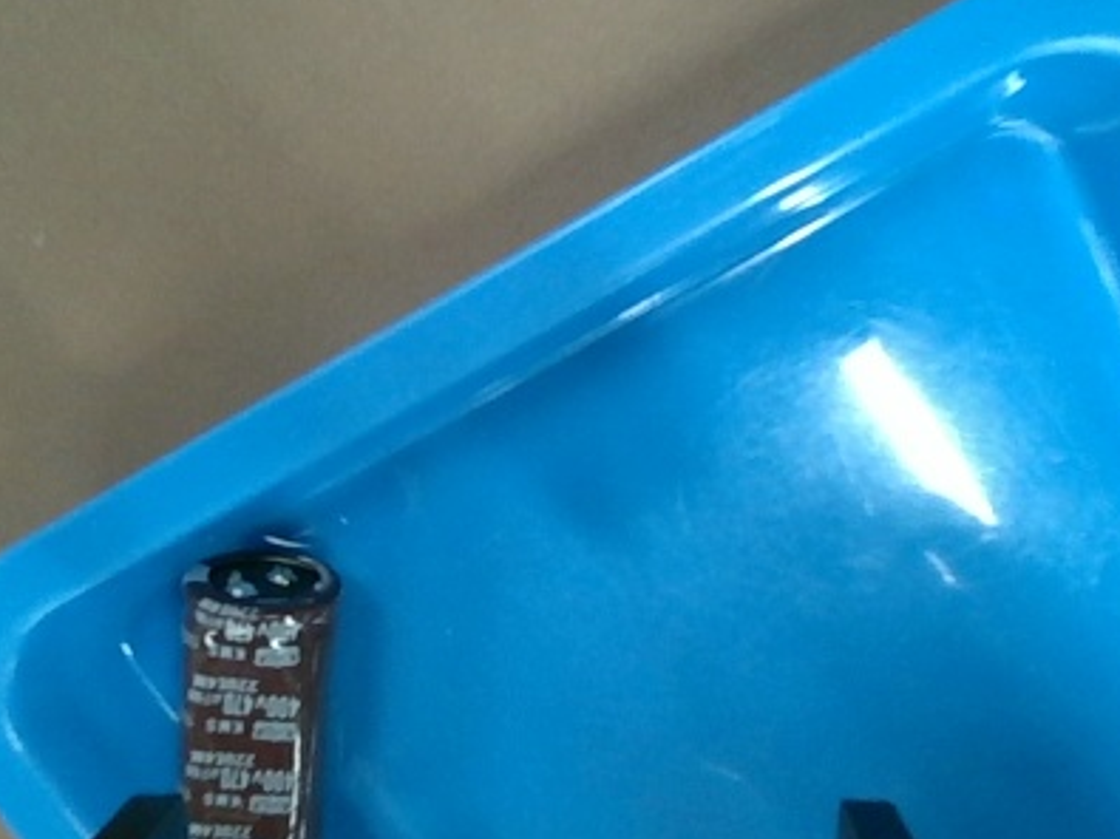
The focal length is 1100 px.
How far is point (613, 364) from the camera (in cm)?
21.5
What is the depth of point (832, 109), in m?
0.17
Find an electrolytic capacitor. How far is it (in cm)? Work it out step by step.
Location: (253, 715)
Opposite edges: (186, 713), (325, 715)
Apparent size = sqrt((325 - 186)^2 + (715 - 713)^2) = 139 px
Physical size ≈ 2.6 cm
Distance from the camera = focal length * physical size / apparent size = 1100 * 2.6 / 139 = 20.6 cm
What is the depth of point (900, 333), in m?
0.21
